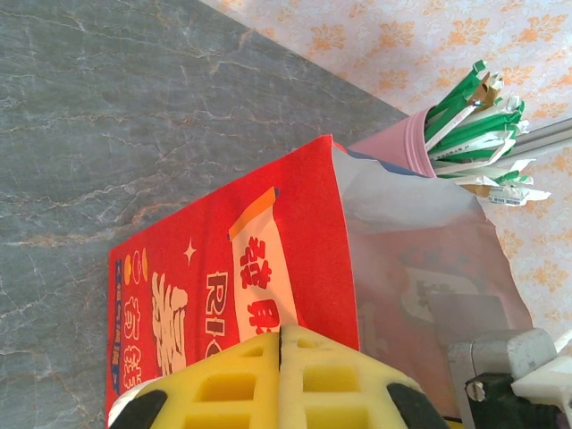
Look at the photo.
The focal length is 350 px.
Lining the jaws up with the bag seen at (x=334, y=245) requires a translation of 1.3 cm right and 2.2 cm up.
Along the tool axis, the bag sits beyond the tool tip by 1.5 cm.
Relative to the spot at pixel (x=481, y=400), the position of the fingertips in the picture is higher.
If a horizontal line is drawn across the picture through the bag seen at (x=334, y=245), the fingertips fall below it.
